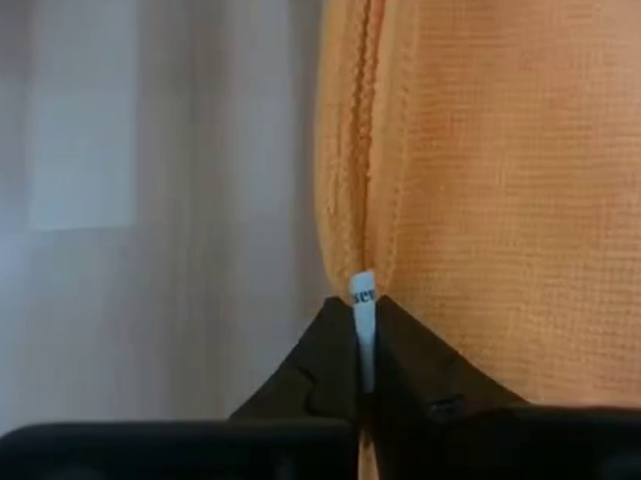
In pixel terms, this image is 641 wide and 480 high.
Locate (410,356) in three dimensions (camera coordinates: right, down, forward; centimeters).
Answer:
(1.4, 1.8, 7.6)

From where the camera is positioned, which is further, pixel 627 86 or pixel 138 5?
pixel 138 5

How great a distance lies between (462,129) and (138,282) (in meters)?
0.091

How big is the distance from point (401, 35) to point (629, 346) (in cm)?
8.6

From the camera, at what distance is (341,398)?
6.4cm

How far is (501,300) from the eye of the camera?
0.369 feet

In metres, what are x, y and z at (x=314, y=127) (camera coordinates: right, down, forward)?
(-0.002, -0.028, 0.123)

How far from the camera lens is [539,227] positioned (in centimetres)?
11.3

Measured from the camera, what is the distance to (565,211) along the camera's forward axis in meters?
0.113

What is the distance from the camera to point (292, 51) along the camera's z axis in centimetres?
12.9

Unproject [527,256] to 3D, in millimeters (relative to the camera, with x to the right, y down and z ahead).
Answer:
(46, 4, 113)

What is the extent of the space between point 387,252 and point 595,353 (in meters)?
0.049

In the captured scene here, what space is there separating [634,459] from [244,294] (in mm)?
99

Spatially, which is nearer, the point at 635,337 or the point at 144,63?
the point at 635,337

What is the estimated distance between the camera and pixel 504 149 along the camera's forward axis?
0.117 m

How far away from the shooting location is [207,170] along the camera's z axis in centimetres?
13.0

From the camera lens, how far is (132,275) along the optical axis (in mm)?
131

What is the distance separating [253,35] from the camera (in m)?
0.131

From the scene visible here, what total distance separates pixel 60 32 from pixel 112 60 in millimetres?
20
